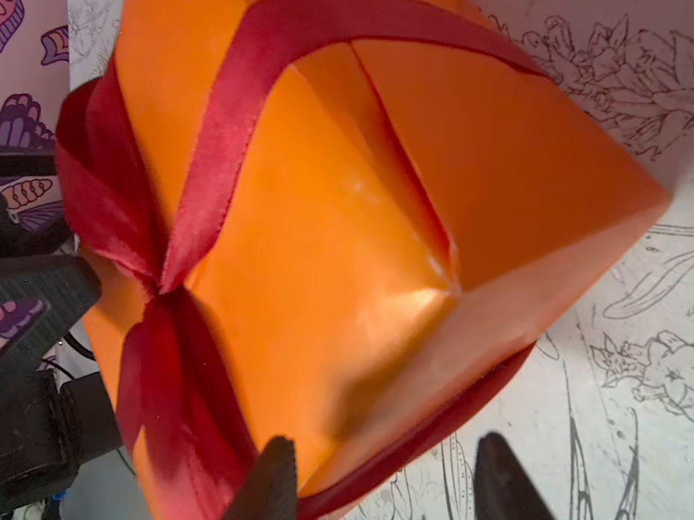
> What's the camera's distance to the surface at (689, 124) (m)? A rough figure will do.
0.14 m
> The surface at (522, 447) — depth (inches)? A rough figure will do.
8 in
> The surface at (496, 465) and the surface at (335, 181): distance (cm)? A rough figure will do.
5 cm
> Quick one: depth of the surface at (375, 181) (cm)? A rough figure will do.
9 cm
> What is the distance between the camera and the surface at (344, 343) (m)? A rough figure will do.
0.10 m
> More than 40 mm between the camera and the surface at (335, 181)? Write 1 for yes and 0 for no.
1
